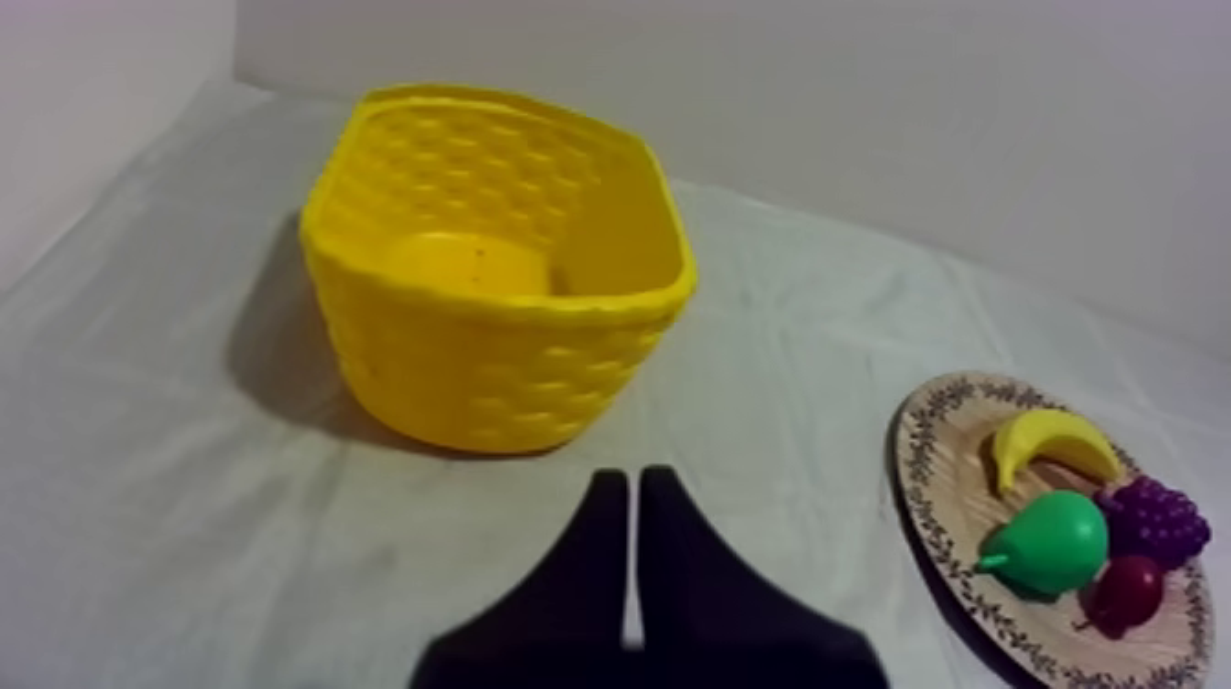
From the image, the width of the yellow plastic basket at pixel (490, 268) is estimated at 0.178 m.
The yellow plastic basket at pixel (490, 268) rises 0.114 m from the tabletop.
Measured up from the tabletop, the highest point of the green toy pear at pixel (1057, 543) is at 0.060 m.
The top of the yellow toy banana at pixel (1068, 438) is 0.041 m above the tabletop.
